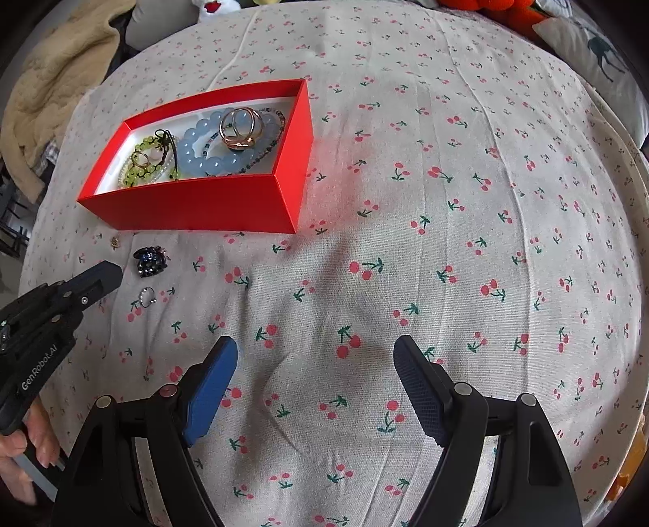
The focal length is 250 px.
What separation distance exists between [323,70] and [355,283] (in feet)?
0.726

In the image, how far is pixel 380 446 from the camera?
0.101m

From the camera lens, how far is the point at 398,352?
0.353ft

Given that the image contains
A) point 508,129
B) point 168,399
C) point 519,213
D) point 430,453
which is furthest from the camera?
point 508,129

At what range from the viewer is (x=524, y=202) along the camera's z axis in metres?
0.134

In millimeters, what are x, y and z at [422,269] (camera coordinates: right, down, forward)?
(59, -3, 132)

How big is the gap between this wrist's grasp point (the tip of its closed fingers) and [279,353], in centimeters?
2.3

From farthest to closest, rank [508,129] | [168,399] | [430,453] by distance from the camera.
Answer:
[508,129] > [430,453] > [168,399]

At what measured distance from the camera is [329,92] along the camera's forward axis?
18.8cm

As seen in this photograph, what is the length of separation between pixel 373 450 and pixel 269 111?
0.211 meters

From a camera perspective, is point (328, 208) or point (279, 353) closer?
point (279, 353)

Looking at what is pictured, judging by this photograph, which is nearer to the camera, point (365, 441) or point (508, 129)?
point (365, 441)

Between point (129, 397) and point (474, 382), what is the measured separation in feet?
0.739

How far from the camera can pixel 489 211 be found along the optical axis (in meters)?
0.136

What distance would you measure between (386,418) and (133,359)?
0.171m

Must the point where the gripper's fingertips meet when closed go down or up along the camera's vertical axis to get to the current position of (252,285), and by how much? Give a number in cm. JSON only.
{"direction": "up", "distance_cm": 3.0}

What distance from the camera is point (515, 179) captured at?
0.141 m

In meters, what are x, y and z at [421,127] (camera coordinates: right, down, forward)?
(0.085, -0.120, 0.166)

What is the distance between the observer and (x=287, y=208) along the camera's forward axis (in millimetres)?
129

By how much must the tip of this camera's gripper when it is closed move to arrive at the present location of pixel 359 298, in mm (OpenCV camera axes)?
(21, -23, 4)

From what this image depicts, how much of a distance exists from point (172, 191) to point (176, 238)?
0.058 meters

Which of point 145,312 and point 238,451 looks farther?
point 145,312

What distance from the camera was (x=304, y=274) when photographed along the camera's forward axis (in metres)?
0.142

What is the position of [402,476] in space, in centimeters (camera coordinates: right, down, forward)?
(4.5, 10.7, 9.3)

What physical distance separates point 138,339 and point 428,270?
7.85 inches

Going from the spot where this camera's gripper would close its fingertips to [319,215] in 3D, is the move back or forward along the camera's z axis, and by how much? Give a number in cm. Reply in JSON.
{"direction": "forward", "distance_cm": 2.5}

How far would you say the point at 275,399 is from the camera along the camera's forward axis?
0.119 metres
